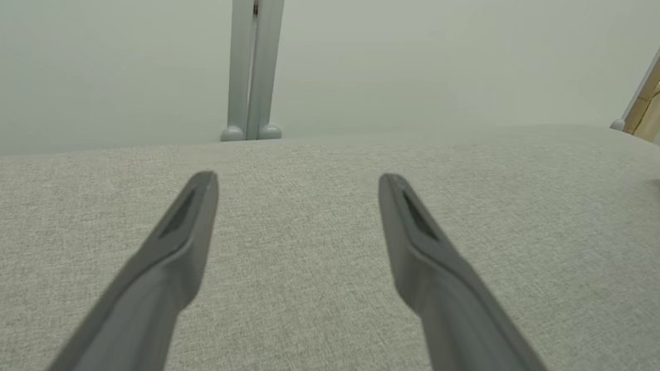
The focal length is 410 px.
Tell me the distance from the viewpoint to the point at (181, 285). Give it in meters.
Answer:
It's about 0.080 meters away.
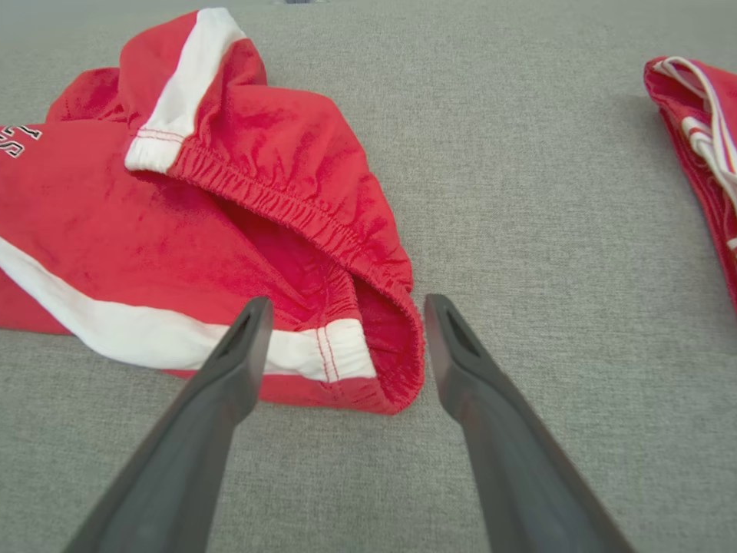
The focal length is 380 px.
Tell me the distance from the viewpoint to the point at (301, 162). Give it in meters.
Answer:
It's about 0.176 meters away.
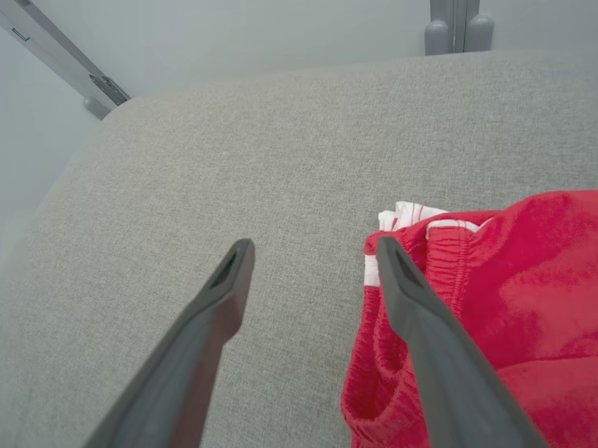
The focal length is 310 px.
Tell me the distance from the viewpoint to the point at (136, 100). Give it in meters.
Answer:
It's about 0.504 meters away.
